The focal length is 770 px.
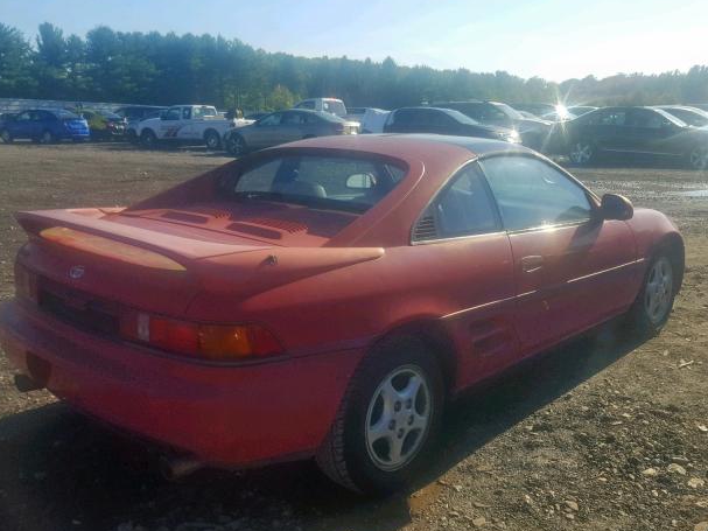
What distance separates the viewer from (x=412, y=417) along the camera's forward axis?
129 inches

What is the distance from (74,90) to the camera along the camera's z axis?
208 feet

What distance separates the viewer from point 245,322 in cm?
266

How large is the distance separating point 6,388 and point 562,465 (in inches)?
113

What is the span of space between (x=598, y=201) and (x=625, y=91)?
70.4m

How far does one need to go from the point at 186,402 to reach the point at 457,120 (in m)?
19.7

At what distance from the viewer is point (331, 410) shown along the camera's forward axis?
2879 mm

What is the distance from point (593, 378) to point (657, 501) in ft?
4.48

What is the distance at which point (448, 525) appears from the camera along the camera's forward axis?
300 cm

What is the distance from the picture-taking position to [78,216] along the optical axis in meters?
3.59

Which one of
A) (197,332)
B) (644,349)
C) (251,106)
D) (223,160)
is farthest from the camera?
(251,106)

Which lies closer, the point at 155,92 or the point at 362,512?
the point at 362,512

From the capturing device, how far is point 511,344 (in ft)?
12.4

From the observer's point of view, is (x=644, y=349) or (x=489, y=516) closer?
(x=489, y=516)

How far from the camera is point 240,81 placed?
68.6 metres

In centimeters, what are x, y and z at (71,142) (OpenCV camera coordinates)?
(-1232, -534, 3369)

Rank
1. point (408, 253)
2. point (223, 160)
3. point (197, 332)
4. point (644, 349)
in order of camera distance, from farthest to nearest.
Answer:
point (223, 160), point (644, 349), point (408, 253), point (197, 332)

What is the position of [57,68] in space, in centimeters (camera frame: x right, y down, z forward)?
(-2557, -1701, 6663)

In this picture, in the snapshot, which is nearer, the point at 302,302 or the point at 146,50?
the point at 302,302

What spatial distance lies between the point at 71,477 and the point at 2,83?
66236mm

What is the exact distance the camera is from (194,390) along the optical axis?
8.62 feet

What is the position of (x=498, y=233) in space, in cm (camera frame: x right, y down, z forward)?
(70, -15, 376)

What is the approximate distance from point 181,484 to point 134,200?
934cm
